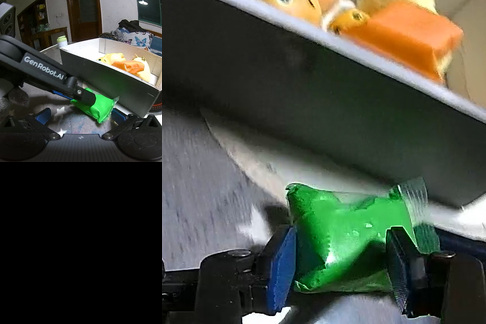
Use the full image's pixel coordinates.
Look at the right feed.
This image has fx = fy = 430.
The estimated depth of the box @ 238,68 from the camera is 17.4 centimeters.
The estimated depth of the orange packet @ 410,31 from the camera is 20.3 centimeters.
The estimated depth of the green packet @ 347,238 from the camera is 15.3 centimeters.
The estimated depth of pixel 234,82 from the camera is 18.2 centimeters.
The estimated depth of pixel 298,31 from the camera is 15.3 centimeters.
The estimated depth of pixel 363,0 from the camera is 27.1 centimeters.
